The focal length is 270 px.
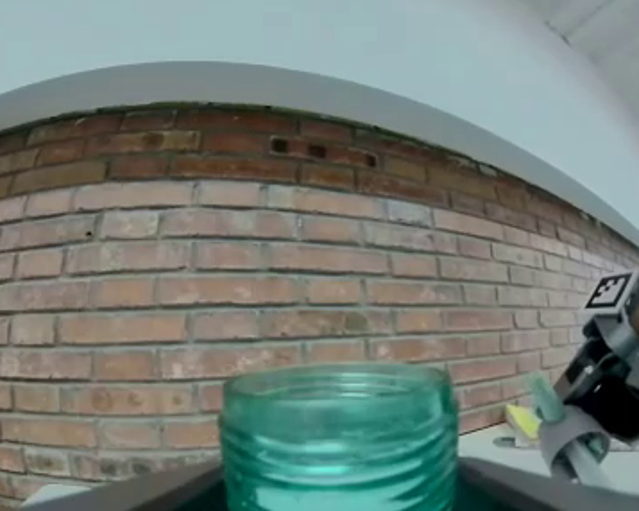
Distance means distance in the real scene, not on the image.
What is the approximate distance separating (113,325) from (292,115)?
53.2 centimetres

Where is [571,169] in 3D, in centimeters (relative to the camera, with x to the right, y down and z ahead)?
(74.1, -31.2, 64.1)

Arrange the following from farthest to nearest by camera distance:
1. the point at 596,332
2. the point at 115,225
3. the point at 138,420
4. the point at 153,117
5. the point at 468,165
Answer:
the point at 468,165
the point at 153,117
the point at 115,225
the point at 138,420
the point at 596,332

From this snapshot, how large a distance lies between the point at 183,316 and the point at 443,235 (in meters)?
0.56

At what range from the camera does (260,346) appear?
1.416ft

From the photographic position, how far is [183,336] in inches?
16.08

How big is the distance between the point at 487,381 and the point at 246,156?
2.366 ft

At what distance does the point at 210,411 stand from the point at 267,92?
0.56m

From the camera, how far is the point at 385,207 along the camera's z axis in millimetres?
576

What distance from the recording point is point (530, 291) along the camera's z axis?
2.078ft

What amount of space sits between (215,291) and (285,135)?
1.137 ft

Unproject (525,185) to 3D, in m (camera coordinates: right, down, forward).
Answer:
(0.643, -0.260, 0.749)

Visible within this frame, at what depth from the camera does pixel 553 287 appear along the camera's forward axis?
0.67 metres

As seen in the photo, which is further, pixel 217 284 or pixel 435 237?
pixel 435 237

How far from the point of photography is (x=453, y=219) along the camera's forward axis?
0.62m

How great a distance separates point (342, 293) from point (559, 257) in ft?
2.57

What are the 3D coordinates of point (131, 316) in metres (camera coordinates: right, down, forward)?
(-0.314, 0.085, 0.399)

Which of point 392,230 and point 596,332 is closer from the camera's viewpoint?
point 596,332

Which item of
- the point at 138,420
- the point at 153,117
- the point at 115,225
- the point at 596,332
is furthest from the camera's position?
the point at 153,117

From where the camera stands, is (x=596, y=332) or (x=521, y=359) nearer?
(x=596, y=332)

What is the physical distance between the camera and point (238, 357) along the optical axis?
418 millimetres

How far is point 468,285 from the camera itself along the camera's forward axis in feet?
1.89

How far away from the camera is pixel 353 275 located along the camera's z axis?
1.681 feet
